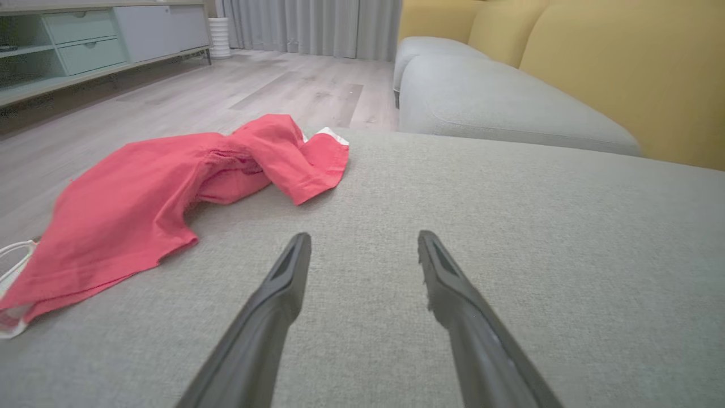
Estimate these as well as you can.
From where this photo was taken, how far away is pixel x=259, y=133, in centimeters? Answer in JSON.
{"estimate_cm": 26.3}
Which sits in front relative to the camera, pixel x=318, y=309 or the low cabinet near x=85, y=46? Answer in JSON.
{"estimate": "pixel x=318, y=309"}
camera to pixel x=436, y=69 distance pls
Answer in centimeters. Answer in JSON.
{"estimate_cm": 108.0}
From where this photo was taken, how far away is pixel x=255, y=366, in centimeters? Answer in JSON.
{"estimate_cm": 6.0}
what is distance of pixel x=282, y=49 to the camera
Answer in centimeters. Answer in JSON.
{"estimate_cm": 350.6}
Estimate the distance from the camera to pixel x=298, y=189. Answer in centimeters. Answer in JSON.
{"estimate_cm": 26.1}
